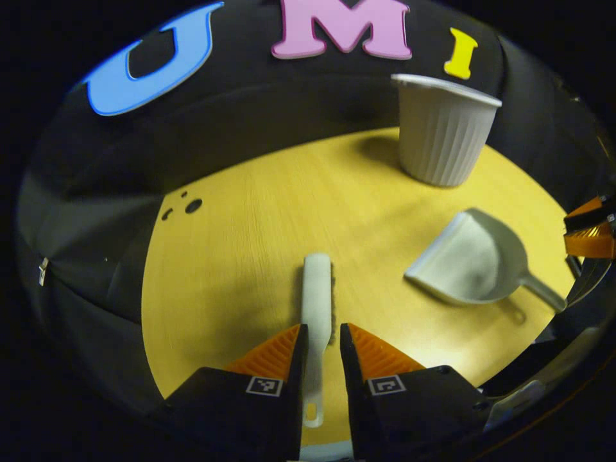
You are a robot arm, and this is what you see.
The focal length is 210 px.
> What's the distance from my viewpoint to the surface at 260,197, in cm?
42.3 centimetres
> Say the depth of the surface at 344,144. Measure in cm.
50.6 centimetres
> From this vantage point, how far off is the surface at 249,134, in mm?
420 millimetres
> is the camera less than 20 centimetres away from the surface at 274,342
yes
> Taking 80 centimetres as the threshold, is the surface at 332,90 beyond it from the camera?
no
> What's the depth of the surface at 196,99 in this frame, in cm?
29.3 centimetres
